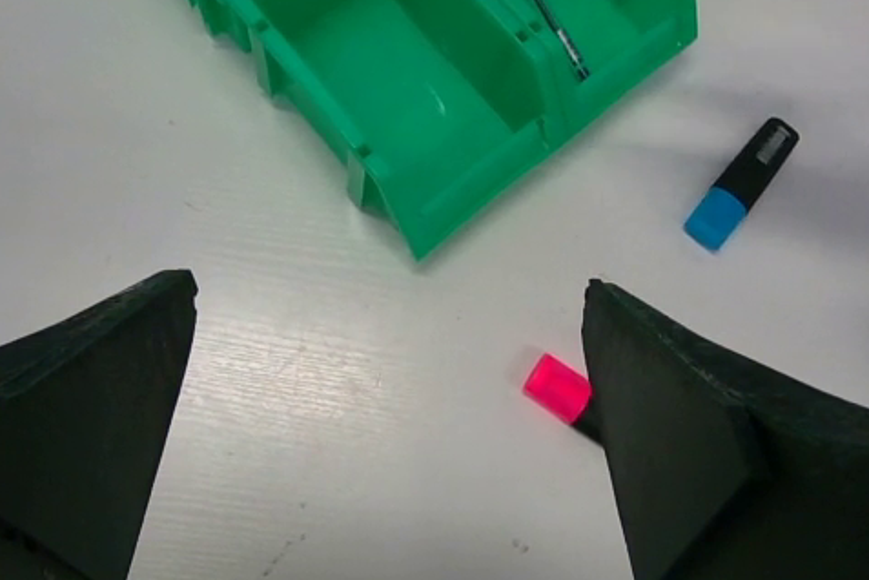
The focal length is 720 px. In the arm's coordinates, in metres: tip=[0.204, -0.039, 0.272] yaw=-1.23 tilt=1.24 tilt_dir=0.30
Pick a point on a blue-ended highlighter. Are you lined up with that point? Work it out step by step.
Blue-ended highlighter: pixel (747, 177)
Spot straight below the gripper: (355, 408)
Gap right in the image ≈ 0.241 m
Gap up in the image ≈ 0.142 m
Image right, in the arm's axes = (cos(yaw), sin(yaw)) = (cos(-1.23), sin(-1.23)) = (0.334, -0.942)
Image up, in the arm's axes = (-sin(yaw), cos(yaw)) = (0.942, 0.334)
Move = gap right × image right + gap up × image up = 0.241 × (0.334, -0.942) + 0.142 × (0.942, 0.334) = (0.214, -0.180) m
Target = tip + move = (0.204, -0.039) + (0.214, -0.180) = (0.418, -0.219) m
Length of the move = √(0.214² + (-0.180)²) = 0.280 m
Lined up (within 0.02 m)? 0.280 ≥ 0.02, so no
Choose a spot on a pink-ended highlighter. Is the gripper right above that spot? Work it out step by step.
Pink-ended highlighter: pixel (562, 389)
Spot straight below the gripper: (355, 408)
Gap right in the image ≈ 0.113 m
Gap up in the image ≈ 0.011 m
Image right, in the arm's axes = (cos(yaw), sin(yaw)) = (cos(-1.23), sin(-1.23)) = (0.334, -0.942)
Image up, in the arm's axes = (-sin(yaw), cos(yaw)) = (0.942, 0.334)
Move = gap right × image right + gap up × image up = 0.113 × (0.334, -0.942) + 0.011 × (0.942, 0.334) = (0.048, -0.103) m
Target = tip + move = (0.204, -0.039) + (0.048, -0.103) = (0.252, -0.142) m
Length of the move = √(0.048² + (-0.103)²) = 0.114 m
Lined up (within 0.02 m)? 0.114 ≥ 0.02, so no
